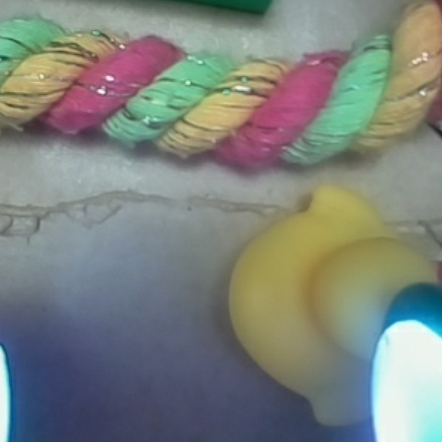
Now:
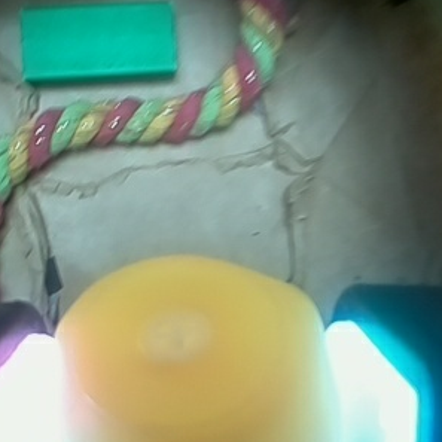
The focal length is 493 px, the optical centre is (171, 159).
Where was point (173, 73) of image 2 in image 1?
[270, 0]
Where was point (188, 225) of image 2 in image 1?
[223, 357]
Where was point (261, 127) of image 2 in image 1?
out of view
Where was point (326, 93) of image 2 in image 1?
out of view
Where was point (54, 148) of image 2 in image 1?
out of view
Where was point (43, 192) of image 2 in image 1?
out of view
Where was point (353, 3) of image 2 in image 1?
out of view
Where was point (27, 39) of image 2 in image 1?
out of view
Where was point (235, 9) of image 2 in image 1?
out of view
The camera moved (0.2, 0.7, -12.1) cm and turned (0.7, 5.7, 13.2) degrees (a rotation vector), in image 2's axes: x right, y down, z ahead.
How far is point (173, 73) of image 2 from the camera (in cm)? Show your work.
Match in image 1: (270, 0)
Lens distortion: small
With the camera's turn undone = (270, 0) rotated by (-0.7, -5.7, -13.2) degrees = (183, -4)
Shift in y = -4 - 73 = -77 px
Pixels from centre = -4 - 159 = -163 px
Depth = (focal length × move down - pixels from centre × move ahead) / shift = (493 × 0.7 - (-163) × (-12.1)) / (-77) = (345.1 - 1972.3) / (-77) = -1627.2 / (-77) = 21.1 cm
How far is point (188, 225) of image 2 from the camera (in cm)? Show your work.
Match in image 1: (223, 357)
Lens distortion: small
With the camera's turn undone = (223, 357) rotated by (-0.7, -5.7, -13.2) degrees = (219, 351)
Shift in y = 351 - 225 = 126 px
Pixels from centre = 351 - 159 = 192 px
Depth = (focal length × move down - pixels from centre × move ahead) / shift = (493 × 0.7 - 192 × (-12.1)) / 126 = (345.1 - (-2323.2)) / 126 = 2668.3 / 126 = 21.2 cm
